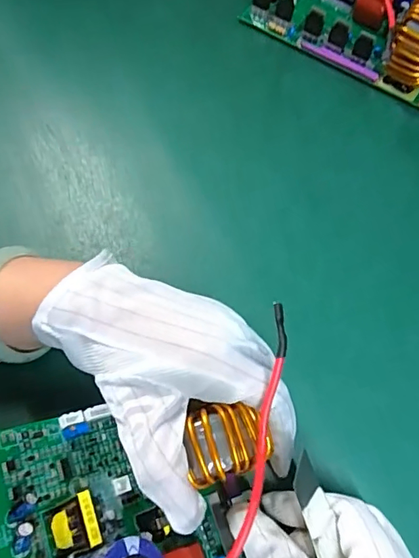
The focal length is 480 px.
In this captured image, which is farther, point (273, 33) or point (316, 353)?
point (273, 33)

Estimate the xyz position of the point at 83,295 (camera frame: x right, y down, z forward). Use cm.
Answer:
(-6.5, 0.9, 25.1)

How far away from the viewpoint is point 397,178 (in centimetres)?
36.6

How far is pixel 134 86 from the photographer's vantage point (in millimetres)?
413

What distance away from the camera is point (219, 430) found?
0.241 m

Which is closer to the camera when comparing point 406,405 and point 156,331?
point 156,331

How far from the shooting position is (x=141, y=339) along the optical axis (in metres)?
0.244

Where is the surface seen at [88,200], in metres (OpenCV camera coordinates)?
(-0.092, -0.060, 0.374)

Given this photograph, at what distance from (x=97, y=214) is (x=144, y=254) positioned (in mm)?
50

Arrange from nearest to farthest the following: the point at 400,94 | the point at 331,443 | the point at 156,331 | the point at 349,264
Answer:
the point at 156,331, the point at 331,443, the point at 349,264, the point at 400,94

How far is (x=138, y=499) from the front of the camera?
0.848 ft

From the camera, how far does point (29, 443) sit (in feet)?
0.800

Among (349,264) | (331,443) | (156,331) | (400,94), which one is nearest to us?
(156,331)

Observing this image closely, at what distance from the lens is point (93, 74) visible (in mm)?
428

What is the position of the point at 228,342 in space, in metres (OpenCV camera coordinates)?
(0.010, 0.033, 0.245)

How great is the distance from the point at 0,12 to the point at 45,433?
39.6 centimetres

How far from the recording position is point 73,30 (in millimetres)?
438

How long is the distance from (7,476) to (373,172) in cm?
31.7

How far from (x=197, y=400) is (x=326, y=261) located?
0.157m

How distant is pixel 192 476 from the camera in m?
0.236

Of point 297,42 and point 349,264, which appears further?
point 297,42

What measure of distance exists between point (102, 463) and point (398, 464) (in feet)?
0.603

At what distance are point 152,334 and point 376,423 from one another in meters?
0.169
